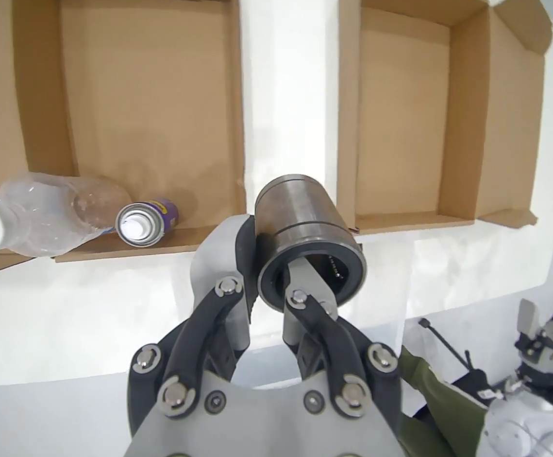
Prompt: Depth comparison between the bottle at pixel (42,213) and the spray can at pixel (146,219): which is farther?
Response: the spray can

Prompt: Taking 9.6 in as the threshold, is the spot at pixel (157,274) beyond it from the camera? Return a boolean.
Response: true

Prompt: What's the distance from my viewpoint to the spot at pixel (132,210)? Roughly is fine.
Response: roughly 9 in

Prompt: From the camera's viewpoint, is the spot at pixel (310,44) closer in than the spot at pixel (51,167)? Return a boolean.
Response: false

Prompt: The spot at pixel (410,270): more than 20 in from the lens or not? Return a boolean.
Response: false

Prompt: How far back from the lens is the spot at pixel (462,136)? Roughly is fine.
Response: roughly 14 in

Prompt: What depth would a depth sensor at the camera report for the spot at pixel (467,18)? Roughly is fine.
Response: roughly 13 in

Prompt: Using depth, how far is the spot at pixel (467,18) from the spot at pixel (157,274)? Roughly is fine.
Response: roughly 24 in

